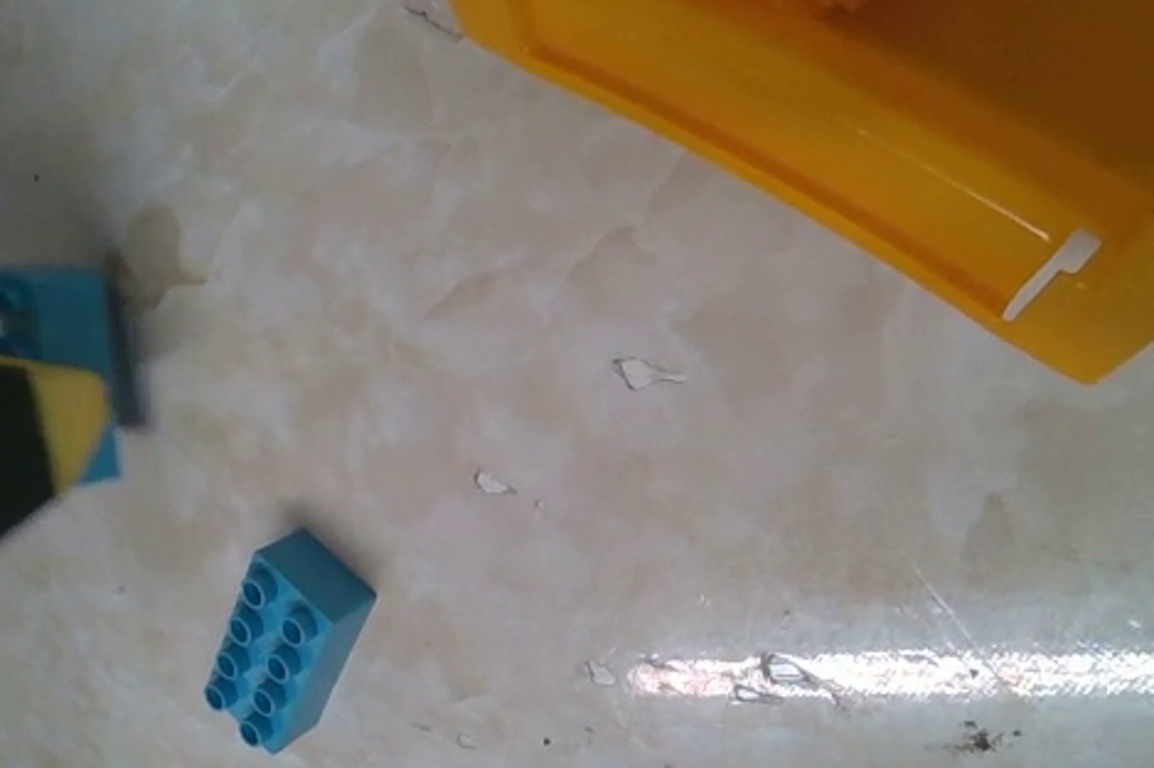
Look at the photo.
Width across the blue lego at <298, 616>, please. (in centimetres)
3.6

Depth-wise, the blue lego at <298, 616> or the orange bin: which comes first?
orange bin

